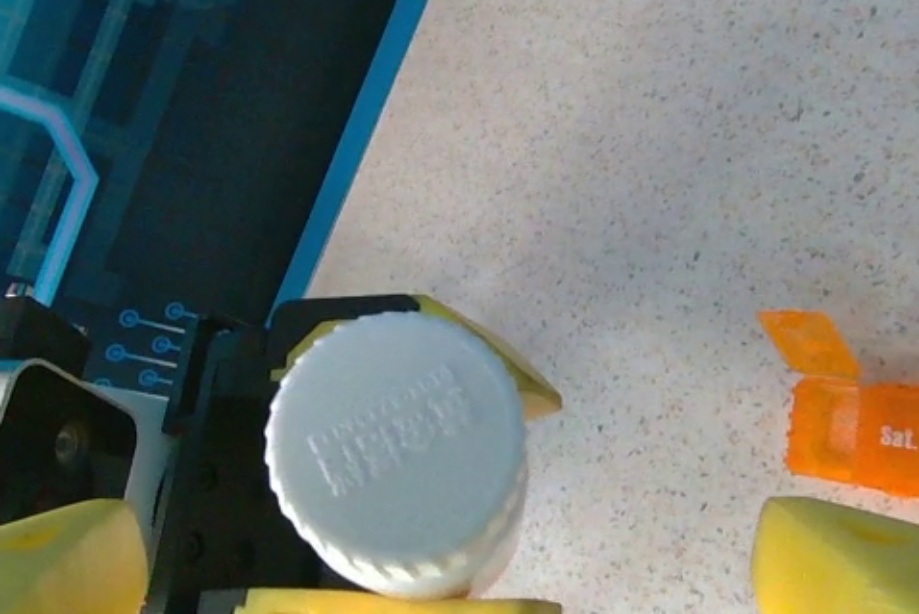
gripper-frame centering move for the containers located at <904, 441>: 16.8 cm right, 10.8 cm down.
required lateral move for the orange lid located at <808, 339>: Right.
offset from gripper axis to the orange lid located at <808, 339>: 14.1 cm right, 8.3 cm down.
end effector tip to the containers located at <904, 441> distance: 24.8 cm.
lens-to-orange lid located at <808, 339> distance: 28.7 cm.
